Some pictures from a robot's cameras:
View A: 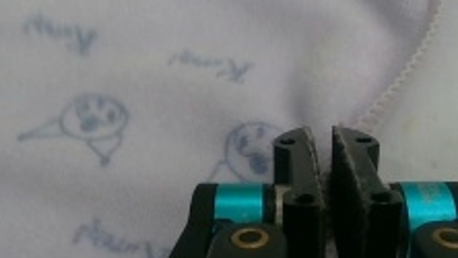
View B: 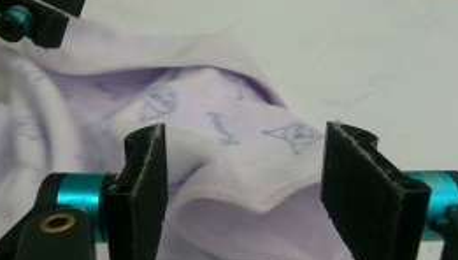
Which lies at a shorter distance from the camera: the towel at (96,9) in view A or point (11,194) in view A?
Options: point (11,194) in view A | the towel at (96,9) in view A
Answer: point (11,194) in view A
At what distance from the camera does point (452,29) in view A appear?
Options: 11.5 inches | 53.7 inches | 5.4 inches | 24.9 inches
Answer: 5.4 inches
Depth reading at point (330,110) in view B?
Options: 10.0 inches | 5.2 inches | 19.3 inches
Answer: 10.0 inches
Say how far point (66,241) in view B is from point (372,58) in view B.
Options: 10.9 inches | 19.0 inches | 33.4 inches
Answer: 10.9 inches
